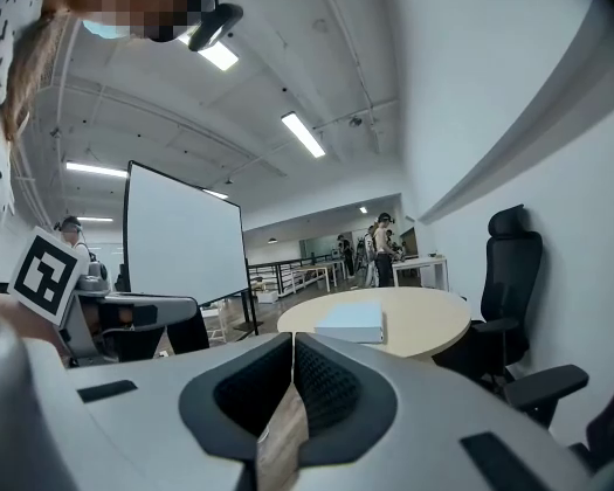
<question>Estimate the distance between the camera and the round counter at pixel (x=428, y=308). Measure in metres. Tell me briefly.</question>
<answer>0.75 m from the camera.</answer>
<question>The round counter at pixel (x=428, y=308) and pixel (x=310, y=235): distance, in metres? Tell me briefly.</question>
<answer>5.15 m or so.</answer>
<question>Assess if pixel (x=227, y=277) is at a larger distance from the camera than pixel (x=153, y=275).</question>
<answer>Yes.</answer>
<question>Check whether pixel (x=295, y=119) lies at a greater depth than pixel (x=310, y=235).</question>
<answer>No.</answer>
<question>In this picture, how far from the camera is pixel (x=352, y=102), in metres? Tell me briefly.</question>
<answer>Estimated at 2.33 m.</answer>
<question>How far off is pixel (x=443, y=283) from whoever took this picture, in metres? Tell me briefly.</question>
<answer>2.37 m from the camera.</answer>
